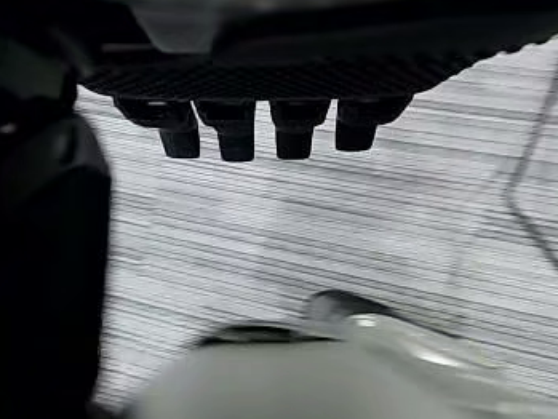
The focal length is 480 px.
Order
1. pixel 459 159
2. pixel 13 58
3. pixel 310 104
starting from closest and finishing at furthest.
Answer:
pixel 13 58 < pixel 310 104 < pixel 459 159

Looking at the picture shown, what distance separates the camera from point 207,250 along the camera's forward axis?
64.7 cm

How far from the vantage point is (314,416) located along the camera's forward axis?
0.264 ft

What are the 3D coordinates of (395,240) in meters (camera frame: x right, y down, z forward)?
(0.144, 0.039, 0.600)

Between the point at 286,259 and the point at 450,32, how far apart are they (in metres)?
0.55

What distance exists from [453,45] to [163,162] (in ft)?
2.06

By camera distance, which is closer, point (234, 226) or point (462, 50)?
point (462, 50)

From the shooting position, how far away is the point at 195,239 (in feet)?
2.14

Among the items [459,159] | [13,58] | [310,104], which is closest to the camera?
[13,58]

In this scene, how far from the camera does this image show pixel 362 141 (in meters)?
0.19

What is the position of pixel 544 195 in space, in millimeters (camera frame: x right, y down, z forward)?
(308, -15, 576)

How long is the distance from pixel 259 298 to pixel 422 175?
25.7 cm

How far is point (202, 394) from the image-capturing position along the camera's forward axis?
0.08 metres

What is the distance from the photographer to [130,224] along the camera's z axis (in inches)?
26.70

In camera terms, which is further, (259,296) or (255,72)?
(259,296)

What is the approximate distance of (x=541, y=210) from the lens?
574mm

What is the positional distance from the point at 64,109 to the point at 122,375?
0.64m

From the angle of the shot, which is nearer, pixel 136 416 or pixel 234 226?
pixel 136 416

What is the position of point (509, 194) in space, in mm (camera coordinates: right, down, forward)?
(271, -17, 583)

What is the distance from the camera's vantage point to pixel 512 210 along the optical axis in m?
0.58

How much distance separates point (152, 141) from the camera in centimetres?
68.9

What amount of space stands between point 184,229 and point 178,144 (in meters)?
0.48

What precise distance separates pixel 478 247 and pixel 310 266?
20.1cm
